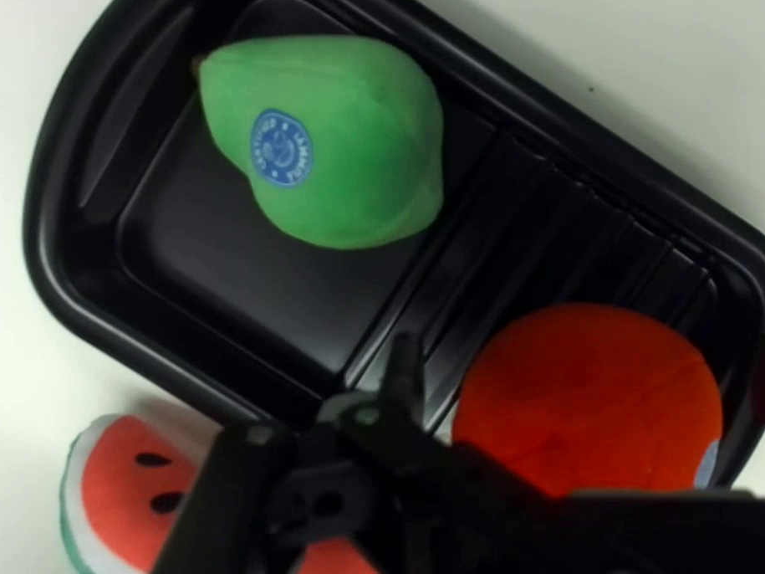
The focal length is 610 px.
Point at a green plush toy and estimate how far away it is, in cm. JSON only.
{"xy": [349, 147], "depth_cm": 16.4}
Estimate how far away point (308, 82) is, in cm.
16.5
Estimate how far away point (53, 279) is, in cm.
20.8
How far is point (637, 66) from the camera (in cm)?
22.3
